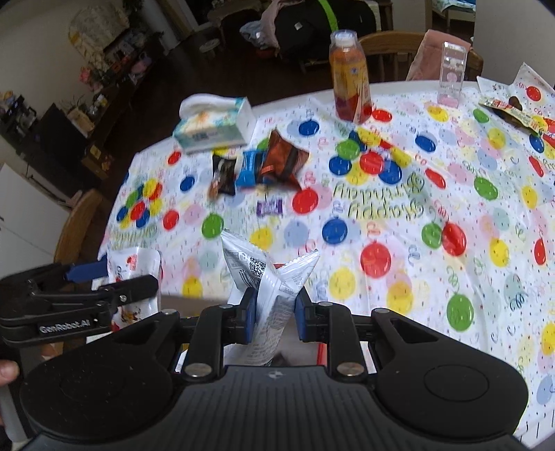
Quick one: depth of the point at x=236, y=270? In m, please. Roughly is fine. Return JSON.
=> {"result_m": 0.14}
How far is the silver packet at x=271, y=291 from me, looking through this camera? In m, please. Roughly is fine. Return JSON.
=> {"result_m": 0.12}
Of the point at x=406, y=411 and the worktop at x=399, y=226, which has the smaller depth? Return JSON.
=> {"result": "point at x=406, y=411"}
